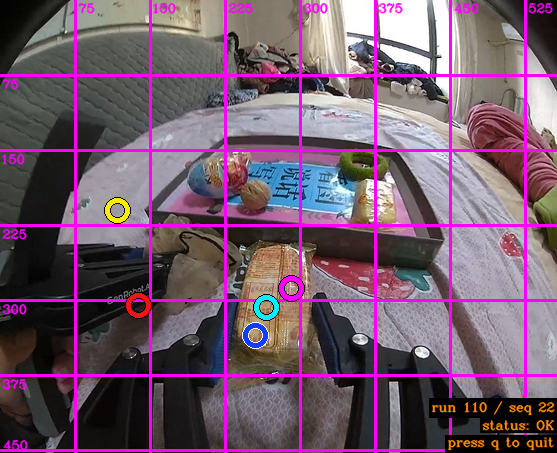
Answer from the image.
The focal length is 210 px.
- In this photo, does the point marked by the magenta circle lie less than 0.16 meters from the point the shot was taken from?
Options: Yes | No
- Yes
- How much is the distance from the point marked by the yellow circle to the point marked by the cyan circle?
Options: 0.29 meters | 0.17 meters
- 0.29 meters
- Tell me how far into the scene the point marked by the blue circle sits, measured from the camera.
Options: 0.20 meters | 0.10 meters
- 0.10 meters
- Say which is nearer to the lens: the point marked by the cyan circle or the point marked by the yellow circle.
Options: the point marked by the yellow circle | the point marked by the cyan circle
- the point marked by the cyan circle
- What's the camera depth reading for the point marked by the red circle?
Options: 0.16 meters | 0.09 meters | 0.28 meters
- 0.09 meters
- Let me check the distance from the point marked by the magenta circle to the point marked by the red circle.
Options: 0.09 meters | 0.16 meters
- 0.09 meters
